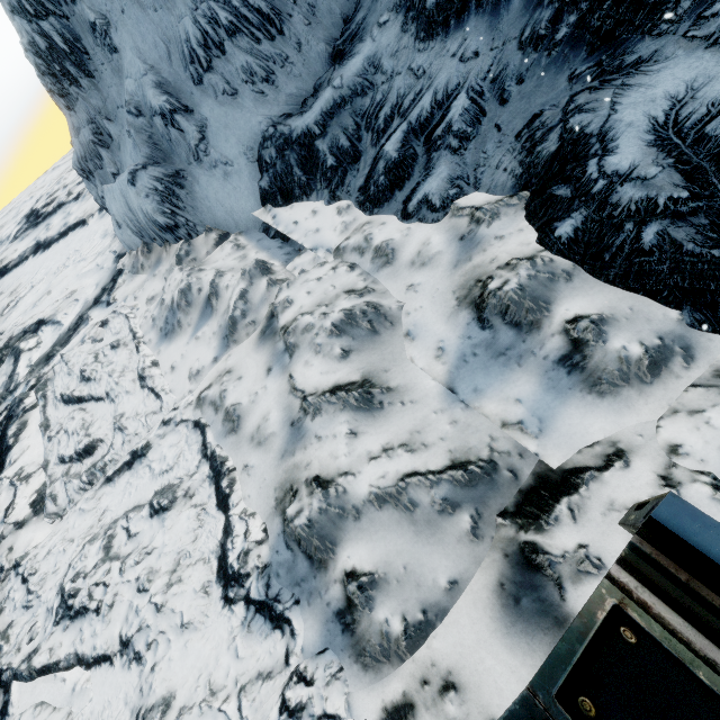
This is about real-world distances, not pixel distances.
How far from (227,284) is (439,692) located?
966 cm

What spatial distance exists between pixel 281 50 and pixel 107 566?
15194 millimetres

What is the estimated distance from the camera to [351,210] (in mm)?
9570

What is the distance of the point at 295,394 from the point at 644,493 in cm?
564

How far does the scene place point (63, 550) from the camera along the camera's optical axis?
823 cm

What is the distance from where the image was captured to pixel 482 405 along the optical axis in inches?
233

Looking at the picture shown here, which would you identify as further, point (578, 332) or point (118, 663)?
point (118, 663)

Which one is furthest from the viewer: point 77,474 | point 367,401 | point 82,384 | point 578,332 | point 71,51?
point 71,51

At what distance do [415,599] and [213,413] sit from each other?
19.2 feet

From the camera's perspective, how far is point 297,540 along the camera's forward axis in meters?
5.79

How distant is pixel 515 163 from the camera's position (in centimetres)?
701

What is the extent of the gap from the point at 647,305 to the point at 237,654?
27.3 ft

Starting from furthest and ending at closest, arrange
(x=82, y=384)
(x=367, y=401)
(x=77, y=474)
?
(x=82, y=384)
(x=77, y=474)
(x=367, y=401)

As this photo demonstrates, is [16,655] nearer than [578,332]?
No

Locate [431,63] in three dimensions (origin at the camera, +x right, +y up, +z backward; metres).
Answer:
(1.69, 7.03, -8.54)

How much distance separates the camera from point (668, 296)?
5.23 metres

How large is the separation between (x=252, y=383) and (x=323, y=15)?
40.9 ft

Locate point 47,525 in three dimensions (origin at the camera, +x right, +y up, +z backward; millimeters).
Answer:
(-7825, -4159, -9023)

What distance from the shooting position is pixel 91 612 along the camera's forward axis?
7.09m

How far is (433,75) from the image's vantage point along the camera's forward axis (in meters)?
8.48

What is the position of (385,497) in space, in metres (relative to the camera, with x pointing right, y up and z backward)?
(0.39, -2.10, -5.49)

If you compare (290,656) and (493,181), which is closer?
(290,656)

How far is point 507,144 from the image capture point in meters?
7.22
